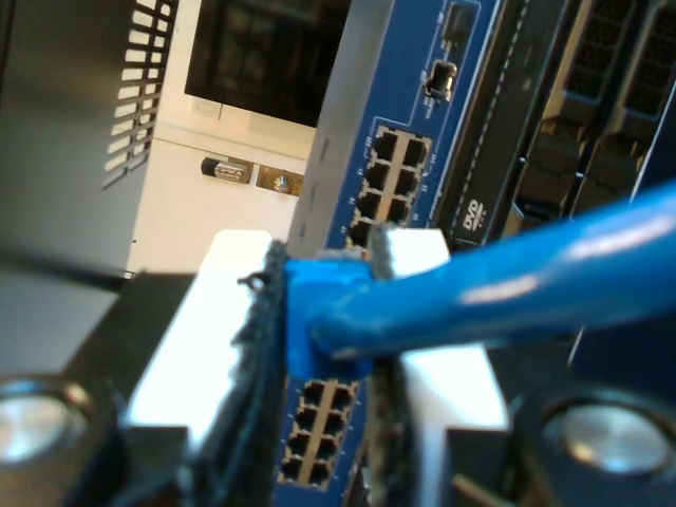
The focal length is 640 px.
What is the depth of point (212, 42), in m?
2.71
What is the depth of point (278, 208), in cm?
301.8
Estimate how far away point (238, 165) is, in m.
2.96
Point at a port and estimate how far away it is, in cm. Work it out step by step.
Position in the image: (439, 85)
Endpoints: (436, 97), (446, 61)
Size in pixels = sqrt((446 - 436)^2 + (97 - 61)^2) = 37 px
Actual size: about 1.6 cm
Distance = focal length * actual size / size in pixels = 640 * 1.6 / 37 = 27.7 cm
